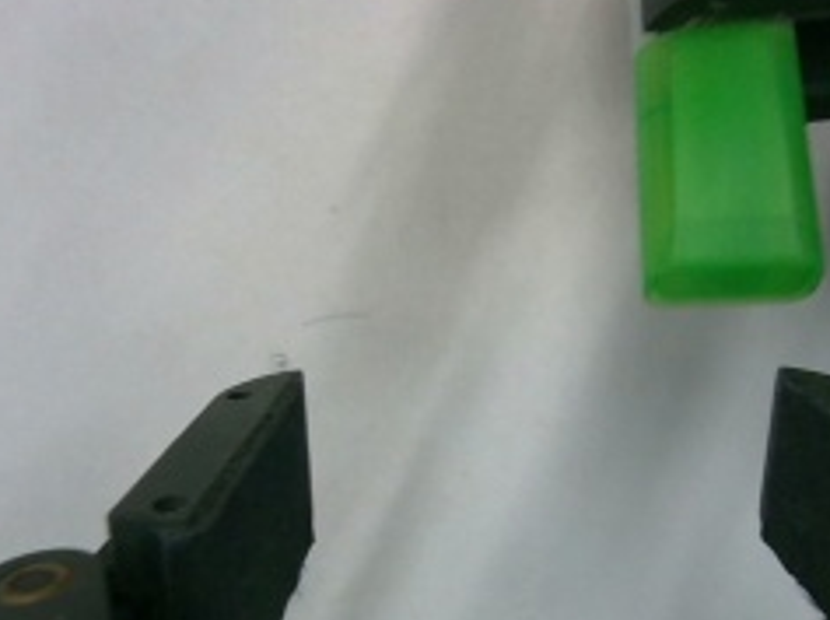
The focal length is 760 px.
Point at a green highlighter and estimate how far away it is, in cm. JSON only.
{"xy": [730, 222], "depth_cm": 10.7}
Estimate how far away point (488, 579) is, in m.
0.167
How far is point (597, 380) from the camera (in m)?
0.176
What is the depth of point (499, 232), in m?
0.177
